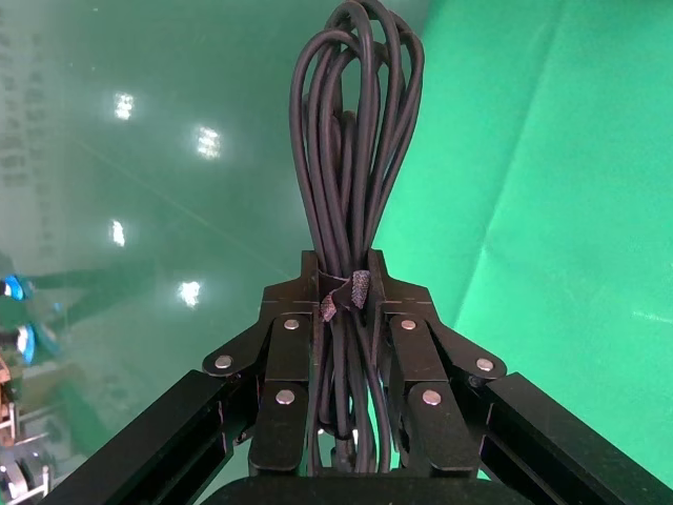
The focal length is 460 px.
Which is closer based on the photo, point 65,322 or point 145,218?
point 145,218

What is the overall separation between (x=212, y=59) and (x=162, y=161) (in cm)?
17.0

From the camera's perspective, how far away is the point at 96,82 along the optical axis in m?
0.69

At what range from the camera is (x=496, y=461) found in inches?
4.07

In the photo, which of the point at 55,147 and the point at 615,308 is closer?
the point at 615,308

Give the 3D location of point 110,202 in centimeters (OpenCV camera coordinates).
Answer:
(-37.5, -8.3, 74.2)

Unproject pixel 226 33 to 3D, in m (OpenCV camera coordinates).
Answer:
(-0.124, -0.246, 0.510)

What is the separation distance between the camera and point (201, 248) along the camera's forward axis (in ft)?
2.00

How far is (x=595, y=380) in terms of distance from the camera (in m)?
0.37

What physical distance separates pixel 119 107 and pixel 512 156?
0.57 m

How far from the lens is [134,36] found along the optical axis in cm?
61.4

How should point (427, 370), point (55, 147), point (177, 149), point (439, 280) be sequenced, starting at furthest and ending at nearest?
point (55, 147) → point (177, 149) → point (439, 280) → point (427, 370)

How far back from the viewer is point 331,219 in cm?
15.4

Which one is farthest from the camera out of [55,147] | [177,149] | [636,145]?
[55,147]

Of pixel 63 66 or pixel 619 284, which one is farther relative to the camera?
pixel 63 66

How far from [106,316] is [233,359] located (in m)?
0.84

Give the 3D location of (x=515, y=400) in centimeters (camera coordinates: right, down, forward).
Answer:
(3.8, 3.1, 9.8)

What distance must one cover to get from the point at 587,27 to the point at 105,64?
0.63 meters

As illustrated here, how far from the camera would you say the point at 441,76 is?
39.4cm

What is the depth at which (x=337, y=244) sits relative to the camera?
0.16 metres

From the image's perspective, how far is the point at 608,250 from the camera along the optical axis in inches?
13.58

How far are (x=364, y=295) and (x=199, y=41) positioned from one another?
19.69 inches

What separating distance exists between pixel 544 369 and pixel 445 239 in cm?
13.8
